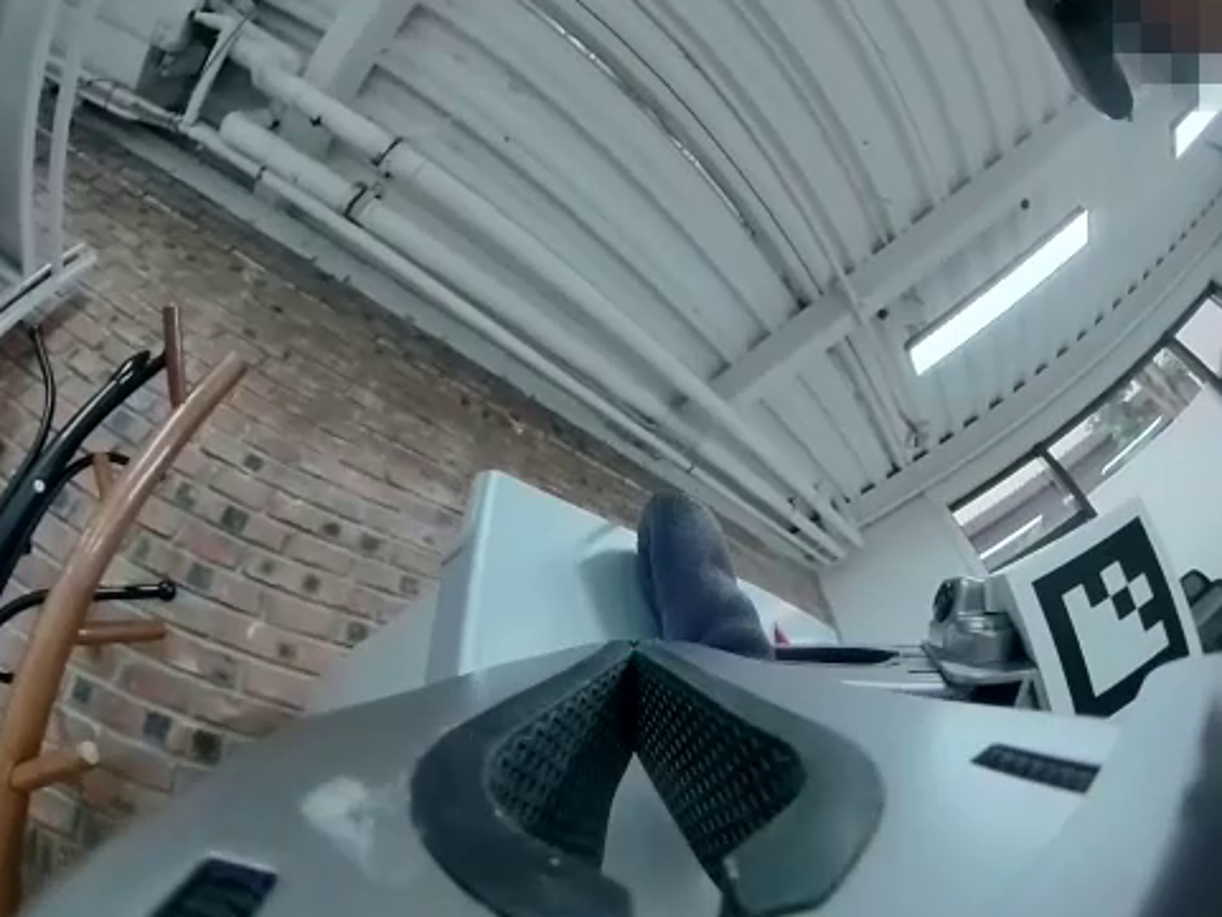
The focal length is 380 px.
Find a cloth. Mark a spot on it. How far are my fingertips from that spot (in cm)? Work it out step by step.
Where the fingertips would meet: at (654, 632), depth ≈ 11.0 cm
Cloth: at (694, 585), depth ≈ 16.7 cm
Forward = object depth − fingertip depth = 16.7 − 11.0 = 5.7 cm
Right of the fingertips ≈ 2.2 cm
Down from the fingertips ≈ 0.5 cm
Total distance = √(forward² + right² + down²) = √(5.7² + 2.2² + 0.5²) = 6.1 cm
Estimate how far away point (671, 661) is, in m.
0.09
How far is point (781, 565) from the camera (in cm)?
234.7
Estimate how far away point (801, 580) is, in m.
2.48
